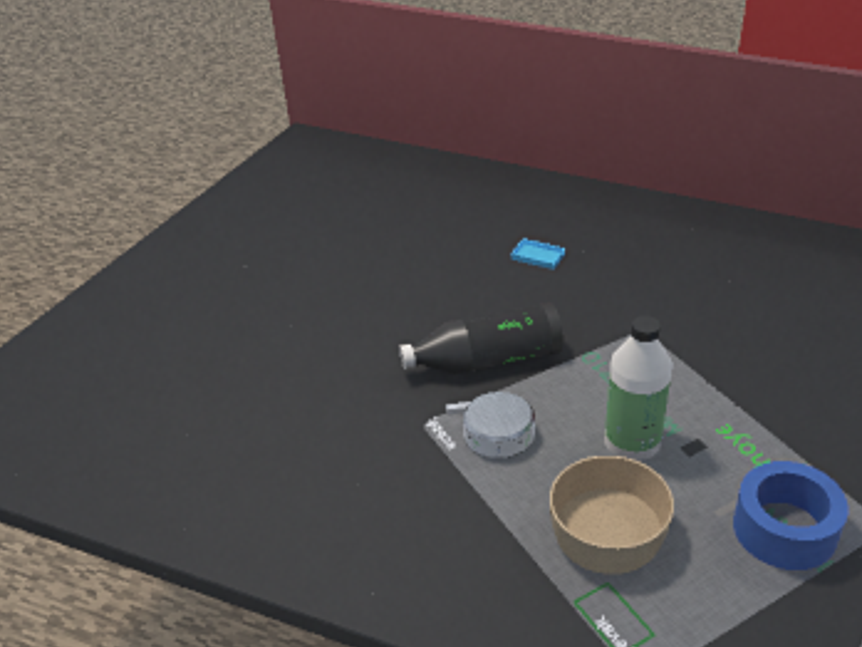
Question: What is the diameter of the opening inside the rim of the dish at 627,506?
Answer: 12.4 cm

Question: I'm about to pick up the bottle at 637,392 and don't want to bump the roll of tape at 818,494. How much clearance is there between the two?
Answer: 11.5 cm

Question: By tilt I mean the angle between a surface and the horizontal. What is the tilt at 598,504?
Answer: 1 deg

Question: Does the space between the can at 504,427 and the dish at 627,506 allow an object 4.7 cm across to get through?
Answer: yes

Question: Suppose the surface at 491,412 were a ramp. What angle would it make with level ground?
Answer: 0 deg

